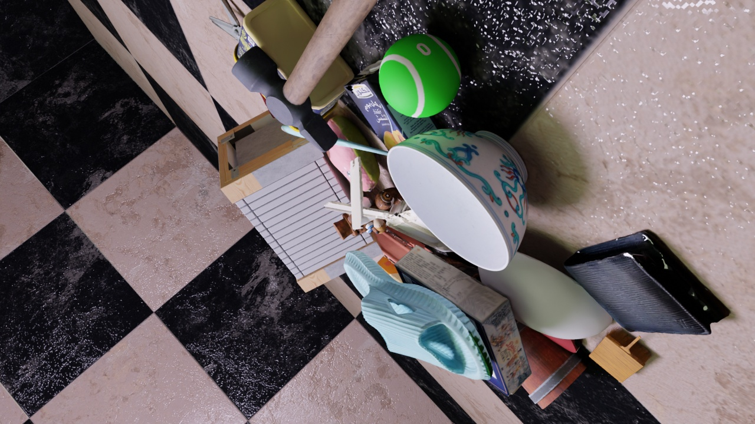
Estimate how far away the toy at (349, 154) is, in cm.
73.6
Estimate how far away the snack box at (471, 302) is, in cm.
62.6
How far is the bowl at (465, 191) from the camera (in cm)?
48.6
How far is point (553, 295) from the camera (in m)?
0.549
